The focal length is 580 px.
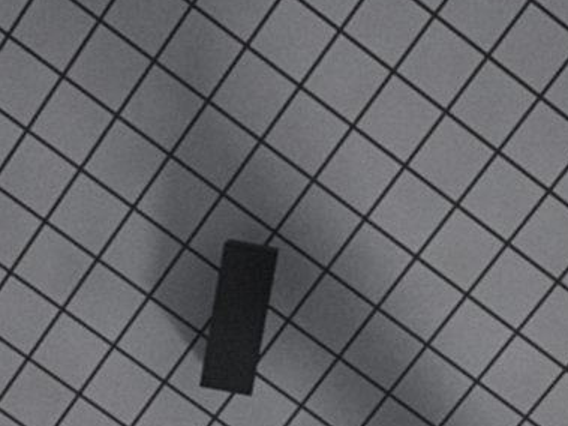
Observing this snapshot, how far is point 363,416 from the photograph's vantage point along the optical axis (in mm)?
366

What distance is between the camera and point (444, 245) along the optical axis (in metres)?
0.363

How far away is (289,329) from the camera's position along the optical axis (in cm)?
36.5

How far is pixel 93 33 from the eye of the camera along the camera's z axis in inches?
14.21

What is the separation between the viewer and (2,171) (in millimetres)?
363

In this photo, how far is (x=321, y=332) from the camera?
36.4 cm

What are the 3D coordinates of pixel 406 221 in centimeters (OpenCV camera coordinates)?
(7.6, 0.6, 36.2)

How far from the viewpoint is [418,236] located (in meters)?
0.363

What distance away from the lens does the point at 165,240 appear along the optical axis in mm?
364
